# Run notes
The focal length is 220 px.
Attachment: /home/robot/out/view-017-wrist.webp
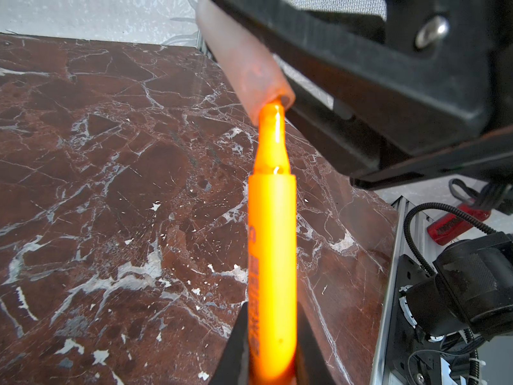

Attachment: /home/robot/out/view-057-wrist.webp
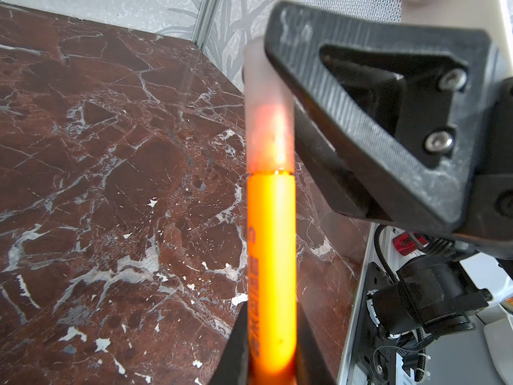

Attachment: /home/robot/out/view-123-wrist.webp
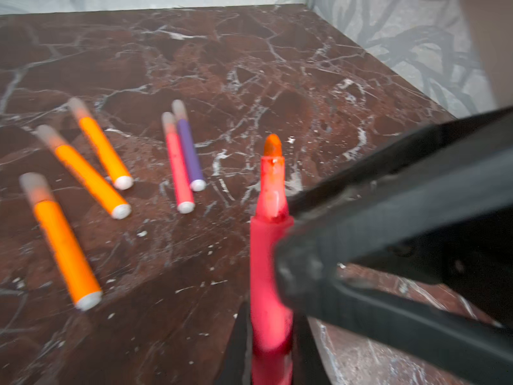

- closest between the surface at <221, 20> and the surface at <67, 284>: The surface at <67, 284>
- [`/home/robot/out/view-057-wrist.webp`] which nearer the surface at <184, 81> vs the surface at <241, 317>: The surface at <241, 317>
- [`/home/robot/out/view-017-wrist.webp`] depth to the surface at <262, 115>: 68 mm
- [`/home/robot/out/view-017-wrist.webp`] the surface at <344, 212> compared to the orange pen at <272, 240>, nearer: The orange pen at <272, 240>
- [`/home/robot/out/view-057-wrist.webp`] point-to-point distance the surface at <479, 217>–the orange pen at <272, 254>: 68 mm
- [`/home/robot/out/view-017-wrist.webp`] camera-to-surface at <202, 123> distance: 427 mm
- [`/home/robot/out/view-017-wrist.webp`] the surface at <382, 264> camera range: 355 mm
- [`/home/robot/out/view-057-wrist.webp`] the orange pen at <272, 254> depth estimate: 59 mm
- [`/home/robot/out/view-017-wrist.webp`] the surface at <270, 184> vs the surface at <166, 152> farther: The surface at <166, 152>
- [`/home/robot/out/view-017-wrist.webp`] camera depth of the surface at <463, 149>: 56 mm
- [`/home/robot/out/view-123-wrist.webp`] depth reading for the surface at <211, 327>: 184 mm
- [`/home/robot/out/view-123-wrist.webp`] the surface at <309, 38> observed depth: 516 mm
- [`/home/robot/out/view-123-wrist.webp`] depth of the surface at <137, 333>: 176 mm
